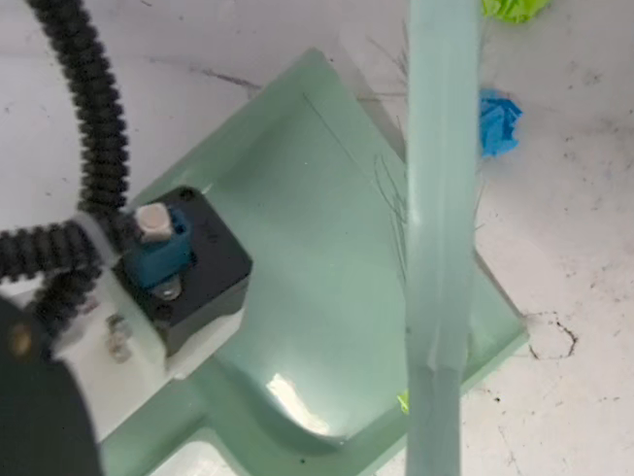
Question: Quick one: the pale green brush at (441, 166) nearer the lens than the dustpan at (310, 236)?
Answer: Yes.

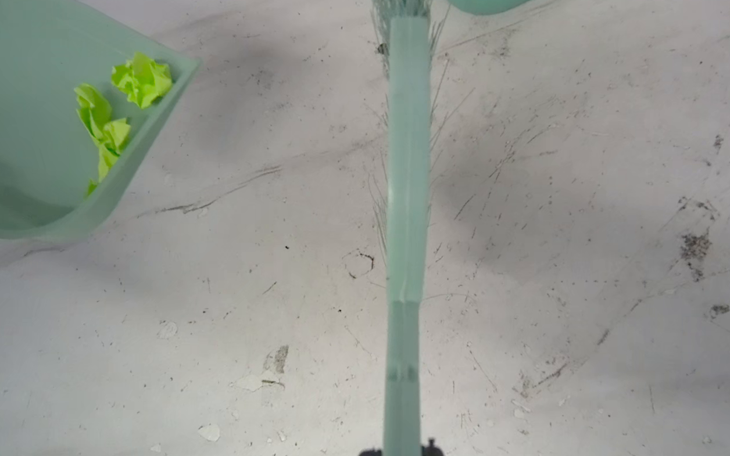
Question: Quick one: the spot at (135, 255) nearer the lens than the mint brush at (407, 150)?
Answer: No.

